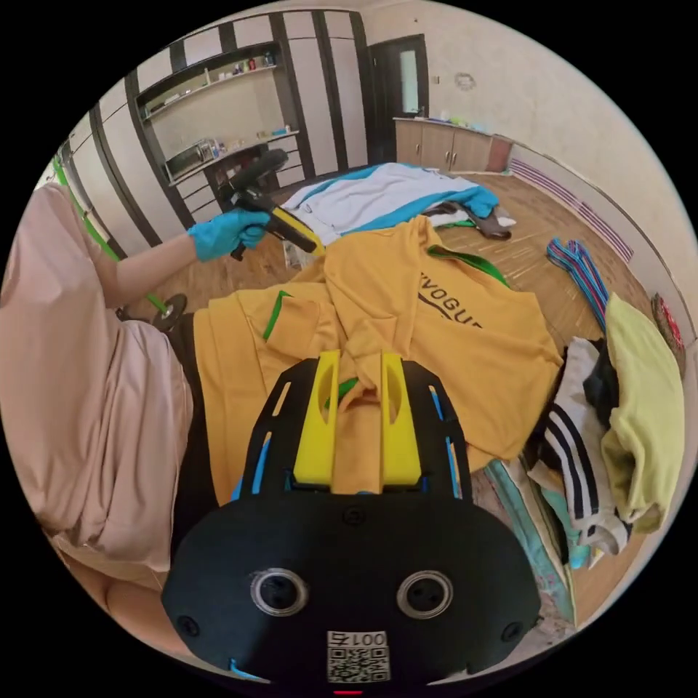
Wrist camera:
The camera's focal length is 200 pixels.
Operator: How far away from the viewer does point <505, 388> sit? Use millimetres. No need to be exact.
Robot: It's roughly 274 millimeters from the lens.
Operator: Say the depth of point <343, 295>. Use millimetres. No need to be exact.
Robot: Around 381 millimeters.
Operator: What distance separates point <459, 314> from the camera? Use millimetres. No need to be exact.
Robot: Estimated at 354 millimeters.
